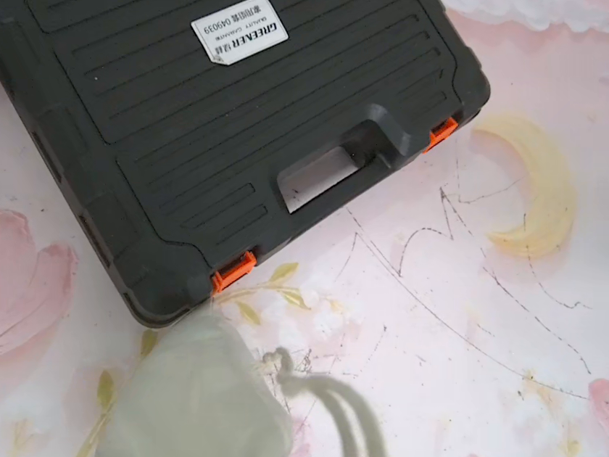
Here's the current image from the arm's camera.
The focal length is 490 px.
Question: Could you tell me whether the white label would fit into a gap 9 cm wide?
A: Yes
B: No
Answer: A: Yes

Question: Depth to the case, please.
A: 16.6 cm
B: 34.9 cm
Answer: B: 34.9 cm

